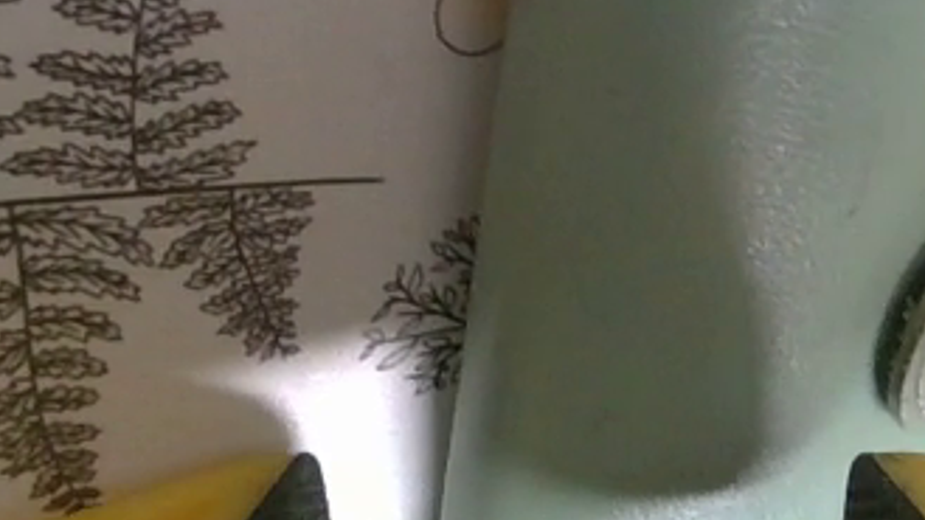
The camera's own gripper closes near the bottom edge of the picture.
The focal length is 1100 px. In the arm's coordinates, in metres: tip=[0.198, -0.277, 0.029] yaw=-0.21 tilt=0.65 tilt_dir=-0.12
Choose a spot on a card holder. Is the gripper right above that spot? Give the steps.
Card holder: pixel (754, 133)
Where the gripper would land: (583, 500)
Gap right in the image ~ 0.013 m
Gap up in the image ~ 0.034 m
Image right, in the arm's axes = (cos(yaw), sin(yaw)) = (cos(-0.21), sin(-0.21)) = (0.978, -0.208)
Image up, in the arm's axes = (-sin(yaw), cos(yaw)) = (0.208, 0.978)
Move = gap right * image right + gap up * image up = 0.013 * (0.978, -0.208) + 0.034 * (0.208, 0.978) = (0.020, 0.031) m
Target = tip + move = (0.198, -0.277) + (0.020, 0.031) = (0.218, -0.246) m
Distance to move = sqrt(0.020**2 + 0.031**2) = 0.037 m
Lined up (within 0.02 m)? 0.037 >= 0.02, so no
